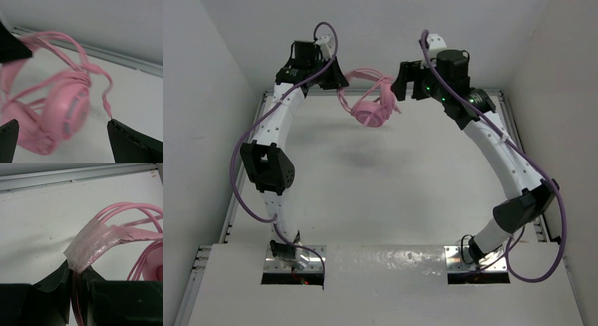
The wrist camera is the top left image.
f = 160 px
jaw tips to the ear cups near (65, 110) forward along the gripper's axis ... 4 cm
